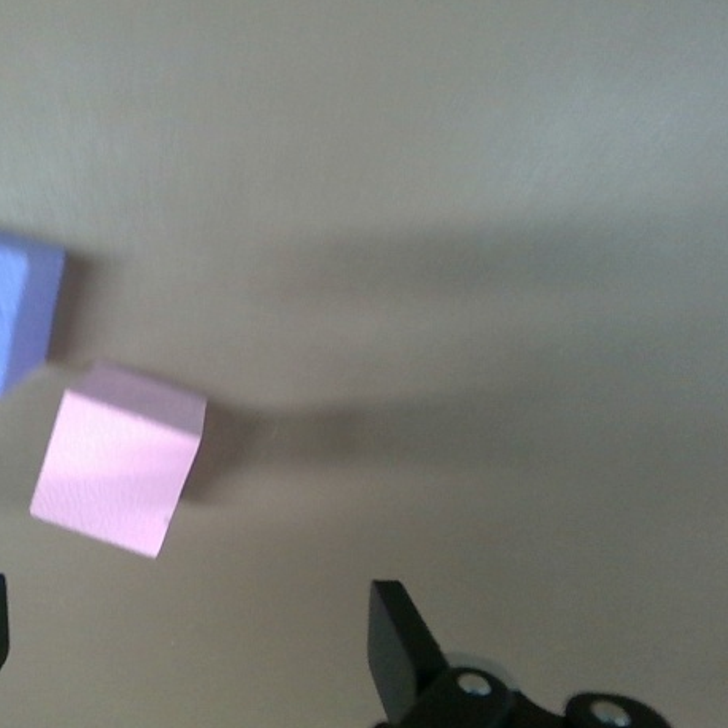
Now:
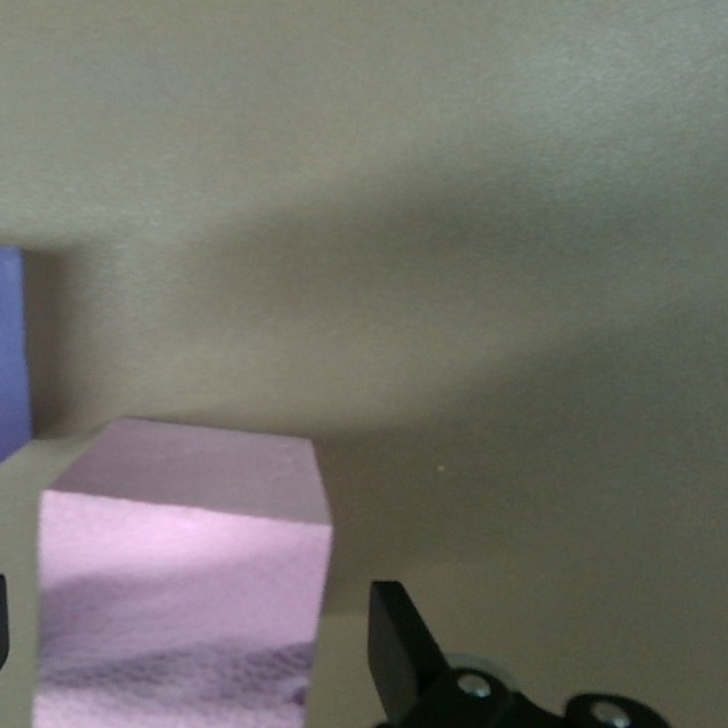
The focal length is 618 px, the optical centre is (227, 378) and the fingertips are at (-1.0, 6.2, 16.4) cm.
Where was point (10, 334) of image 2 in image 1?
[50, 302]
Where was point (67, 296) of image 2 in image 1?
[88, 284]
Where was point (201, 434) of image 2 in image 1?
[147, 380]
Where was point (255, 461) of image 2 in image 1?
[173, 401]
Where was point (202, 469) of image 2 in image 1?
[145, 399]
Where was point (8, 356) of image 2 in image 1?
[46, 314]
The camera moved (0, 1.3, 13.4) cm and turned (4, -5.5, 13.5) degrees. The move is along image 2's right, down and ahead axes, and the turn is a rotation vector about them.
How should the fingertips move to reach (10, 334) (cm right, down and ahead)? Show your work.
In image 1: (50, 302)
Lens distortion: small
Without the rotation = (50, 302) rotated by (-4, 5.5, -13.5) degrees = (105, 382)
Parallax in x = 105 - 10 = 95 px
Pixels from centre = 105 - 227 = -122 px
Depth = (focal length · move right - pixels from centre · move ahead) / parallax = (618 · 0 - (-122) · 13.4) / 95 = (0 - (-1634.8)) / 95 = 1634.8 / 95 = 17.2 cm
Right of the camera = (x - centre x) · depth / focal length = (10 - 227) · 17.2 / 618 = -6.0 cm
Down from the camera = (y - centre y) · depth / focal length = (334 - 378) · 17.2 / 618 = -1.2 cm
From the fingertips = (right, down, depth) - fingertips = (-6.0, -1.2, 17.2) - (-1.0, 6.2, 16.4) = (-5.0, -7.4, 0.8) cm
Between the fingers? no
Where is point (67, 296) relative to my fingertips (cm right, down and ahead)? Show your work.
In image 1: (88, 284)
Lens distortion: small
Without the rotation = (88, 284) rotated by (-4, 5.5, -13.5) degrees = (137, 356)
Parallax in x = 137 - 67 = 70 px
Pixels from centre = 137 - 227 = -90 px
Depth = (focal length · move right - pixels from centre · move ahead) / parallax = (618 · 0 - (-90) · 13.4) / 70 = (0 - (-1206)) / 70 = 1206 / 70 = 17.2 cm
Right of the camera = (x - centre x) · depth / focal length = (67 - 227) · 17.2 / 618 = -4.5 cm
Down from the camera = (y - centre y) · depth / focal length = (296 - 378) · 17.2 / 618 = -2.3 cm
From the fingertips = (right, down, depth) - fingertips = (-4.5, -2.3, 17.2) - (-1.0, 6.2, 16.4) = (-3.5, -8.5, 0.8) cm
Between the fingers? no
